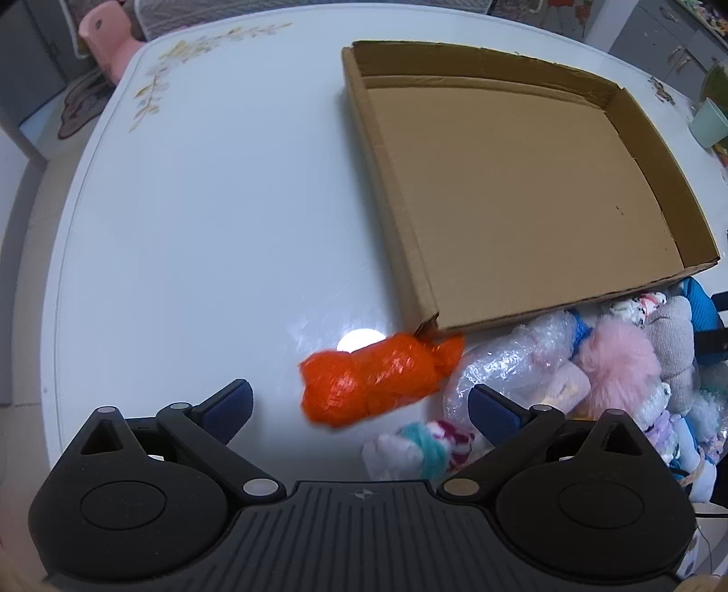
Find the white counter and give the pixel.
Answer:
(204, 204)

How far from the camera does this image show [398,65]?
210 mm

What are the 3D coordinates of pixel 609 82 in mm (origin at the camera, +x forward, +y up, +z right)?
(212, 226, 242)

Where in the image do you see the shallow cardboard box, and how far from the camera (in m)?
(514,191), 0.212 m

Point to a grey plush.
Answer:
[674,336]

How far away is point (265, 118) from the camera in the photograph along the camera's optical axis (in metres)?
0.219

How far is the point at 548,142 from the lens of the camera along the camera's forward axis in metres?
0.231

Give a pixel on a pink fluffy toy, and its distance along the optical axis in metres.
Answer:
(621, 364), 0.150 metres

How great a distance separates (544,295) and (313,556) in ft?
0.646

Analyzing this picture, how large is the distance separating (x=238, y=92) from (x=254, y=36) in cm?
10.5

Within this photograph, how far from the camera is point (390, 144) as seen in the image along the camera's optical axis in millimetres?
211

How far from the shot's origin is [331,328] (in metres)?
0.181

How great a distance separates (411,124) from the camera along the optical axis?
219 millimetres

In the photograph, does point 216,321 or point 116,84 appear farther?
point 116,84

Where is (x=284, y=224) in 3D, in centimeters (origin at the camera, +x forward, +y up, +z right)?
(19.6, 5.2, -4.8)

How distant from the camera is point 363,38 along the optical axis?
25.7cm

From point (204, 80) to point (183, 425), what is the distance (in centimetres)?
30.1

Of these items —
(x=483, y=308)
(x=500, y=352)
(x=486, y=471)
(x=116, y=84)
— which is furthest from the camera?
(x=116, y=84)

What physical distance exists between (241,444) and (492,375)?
0.131 m

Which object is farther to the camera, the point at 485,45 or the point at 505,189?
the point at 485,45

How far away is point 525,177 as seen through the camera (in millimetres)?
217

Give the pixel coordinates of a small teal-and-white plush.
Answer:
(418, 449)

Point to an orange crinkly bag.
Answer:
[380, 380]
